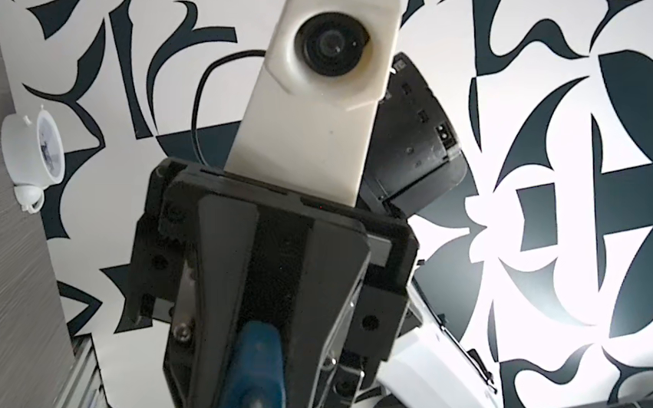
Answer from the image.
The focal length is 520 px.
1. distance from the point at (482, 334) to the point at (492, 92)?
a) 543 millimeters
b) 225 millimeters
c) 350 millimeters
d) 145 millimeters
c
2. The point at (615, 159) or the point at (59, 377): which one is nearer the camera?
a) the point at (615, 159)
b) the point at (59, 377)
b
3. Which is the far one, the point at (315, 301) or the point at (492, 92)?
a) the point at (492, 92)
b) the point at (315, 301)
a
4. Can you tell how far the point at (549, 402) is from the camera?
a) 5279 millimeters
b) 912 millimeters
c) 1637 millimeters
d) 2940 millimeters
b
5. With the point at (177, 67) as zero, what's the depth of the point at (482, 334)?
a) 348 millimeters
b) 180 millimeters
b
